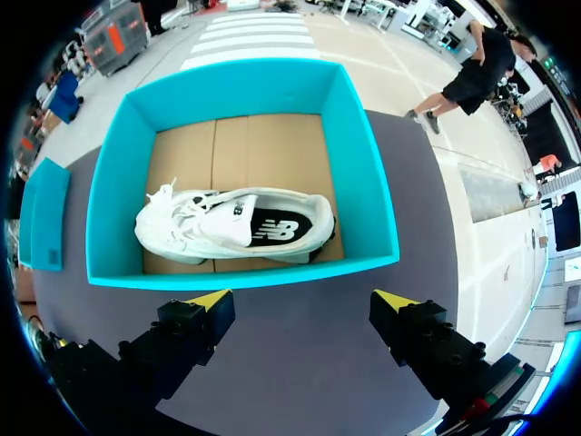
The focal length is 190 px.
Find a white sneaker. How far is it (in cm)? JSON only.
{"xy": [279, 224], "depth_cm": 25.5}
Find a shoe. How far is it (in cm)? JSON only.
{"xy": [432, 120], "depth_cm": 147.3}
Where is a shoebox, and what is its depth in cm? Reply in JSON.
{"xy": [211, 126], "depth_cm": 30.4}
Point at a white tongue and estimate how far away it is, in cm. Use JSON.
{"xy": [227, 222], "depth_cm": 18.6}
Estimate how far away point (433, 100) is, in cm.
114.8
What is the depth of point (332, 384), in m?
0.262
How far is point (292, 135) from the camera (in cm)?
32.8
